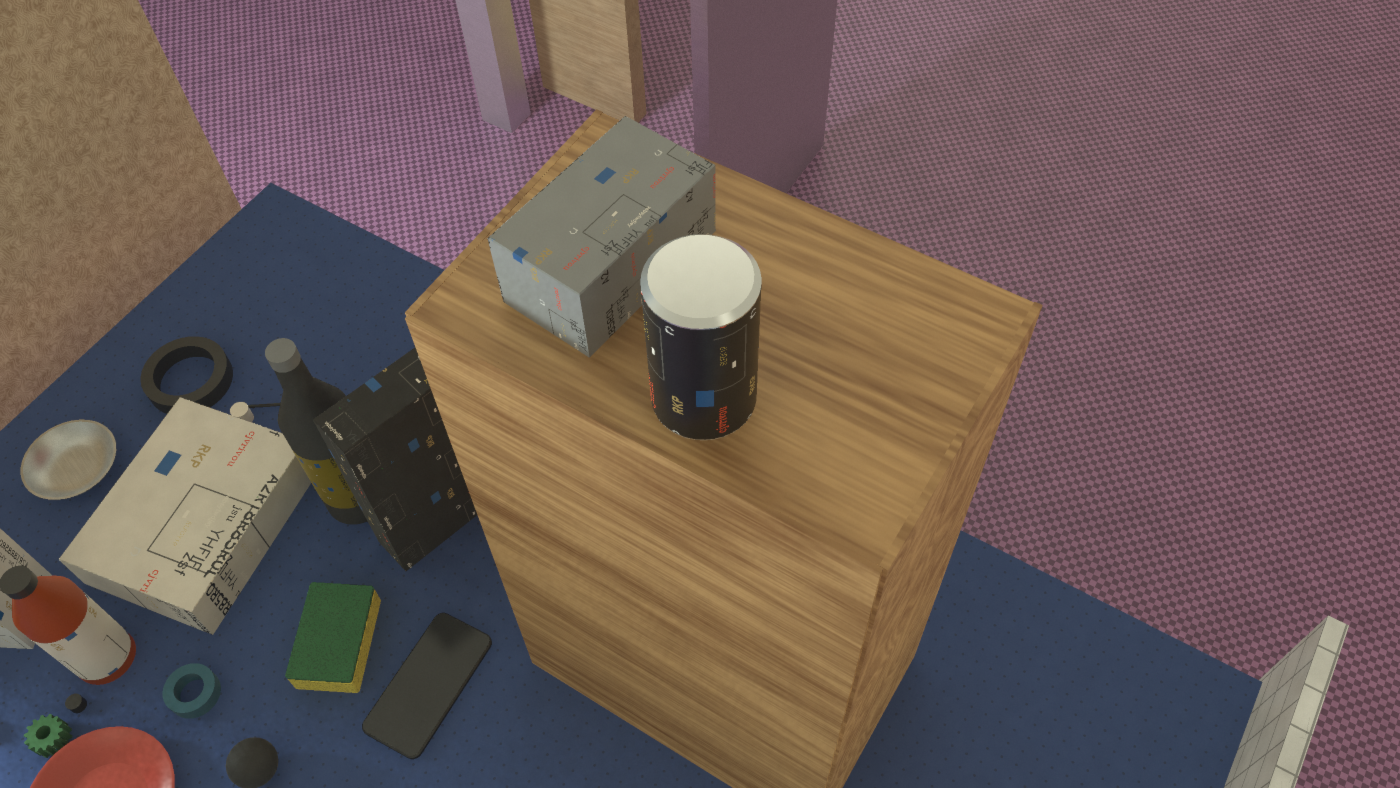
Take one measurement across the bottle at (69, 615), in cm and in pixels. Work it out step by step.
Actual size ≈ 6.7 cm
Endpoints: (43, 649), (86, 594)
Size in the image = √((86 - 43)² + (649 - 594)²) = 70 px
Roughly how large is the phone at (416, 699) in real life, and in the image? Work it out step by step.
Actual size ≈ 15.0 cm
Endpoints: (387, 745), (467, 624)
Size in the image = √((467 - 387)² + (745 - 624)²) = 145 px
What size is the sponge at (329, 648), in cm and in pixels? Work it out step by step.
Actual size ≈ 11.7 cm
Endpoints: (320, 690), (345, 584)
Size in the image = √((345 - 320)² + (690 - 584)²) = 109 px
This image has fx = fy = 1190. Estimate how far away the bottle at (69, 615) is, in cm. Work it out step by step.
Depth = focal length · actual size / size in the image = 1190 · 6.7 / 70 = 113.9 cm
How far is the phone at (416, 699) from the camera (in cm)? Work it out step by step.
Depth = focal length · actual size / size in the image = 1190 · 15.0 / 145 = 123.1 cm
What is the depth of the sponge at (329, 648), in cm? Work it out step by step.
Depth = focal length · actual size / size in the image = 1190 · 11.7 / 109 = 127.7 cm
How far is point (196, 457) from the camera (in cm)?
138.5
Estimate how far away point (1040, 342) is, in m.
2.576
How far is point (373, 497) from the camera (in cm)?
123.0
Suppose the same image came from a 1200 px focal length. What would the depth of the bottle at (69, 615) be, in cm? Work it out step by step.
Depth = focal length · actual size / size in the image = 1200 · 6.7 / 70 = 114.9 cm
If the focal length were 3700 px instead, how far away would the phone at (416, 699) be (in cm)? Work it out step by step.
Depth = focal length · actual size / size in the image = 3700 · 15.0 / 145 = 382.8 cm
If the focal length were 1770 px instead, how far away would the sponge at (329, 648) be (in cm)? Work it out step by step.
Depth = focal length · actual size / size in the image = 1770 · 11.7 / 109 = 190.0 cm
